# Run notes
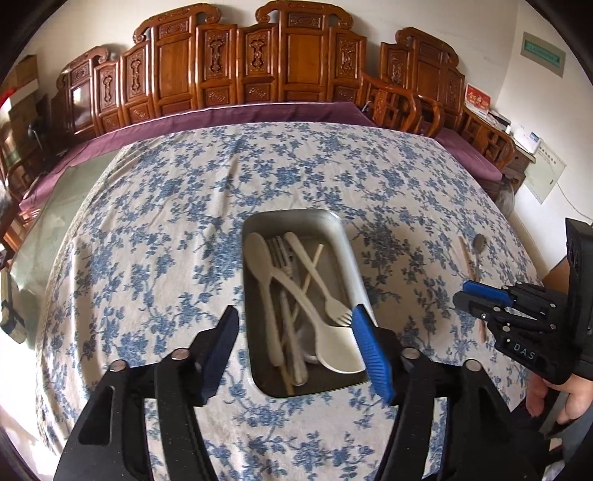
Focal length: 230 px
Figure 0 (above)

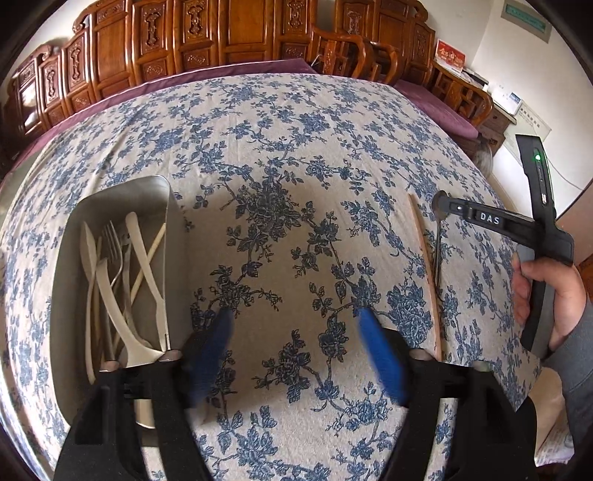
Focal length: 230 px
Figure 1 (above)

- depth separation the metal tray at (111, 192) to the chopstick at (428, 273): 5.0 centimetres
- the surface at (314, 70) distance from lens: 76.2 centimetres
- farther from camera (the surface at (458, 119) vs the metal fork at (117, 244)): The surface at (458, 119)
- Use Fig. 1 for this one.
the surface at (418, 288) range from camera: 20.2 centimetres
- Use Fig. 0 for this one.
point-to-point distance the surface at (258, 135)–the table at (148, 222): 34.4 centimetres
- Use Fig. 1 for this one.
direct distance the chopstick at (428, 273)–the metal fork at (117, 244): 31.4 centimetres
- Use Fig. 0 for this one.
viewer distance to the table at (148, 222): 32.7 centimetres
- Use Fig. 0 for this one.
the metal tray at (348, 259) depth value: 25.6 centimetres
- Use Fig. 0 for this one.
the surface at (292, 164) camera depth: 44.1 centimetres
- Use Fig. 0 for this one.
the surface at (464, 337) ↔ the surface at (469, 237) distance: 22.3 centimetres
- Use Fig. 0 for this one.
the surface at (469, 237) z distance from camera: 36.4 centimetres
